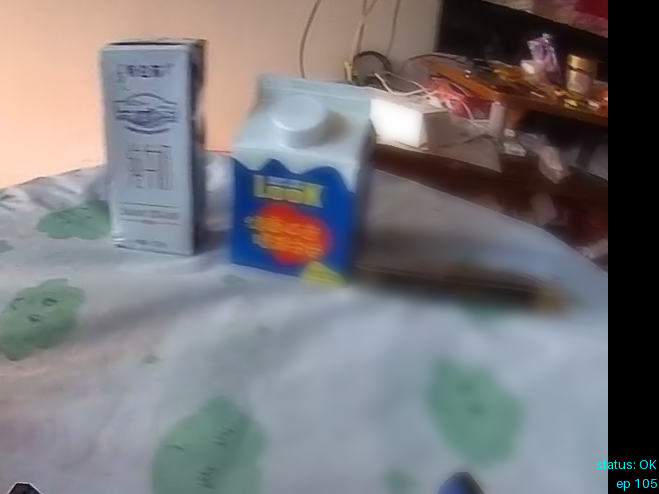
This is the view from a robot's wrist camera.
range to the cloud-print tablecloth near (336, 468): 0.21 m
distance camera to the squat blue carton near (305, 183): 0.32 m
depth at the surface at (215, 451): 0.21 m
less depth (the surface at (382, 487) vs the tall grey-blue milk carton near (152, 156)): the surface at (382, 487)
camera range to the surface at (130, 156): 0.33 m
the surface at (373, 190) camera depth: 0.45 m
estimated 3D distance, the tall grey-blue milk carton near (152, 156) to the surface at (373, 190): 0.19 m
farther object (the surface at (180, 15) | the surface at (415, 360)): the surface at (180, 15)
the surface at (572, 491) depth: 0.20 m
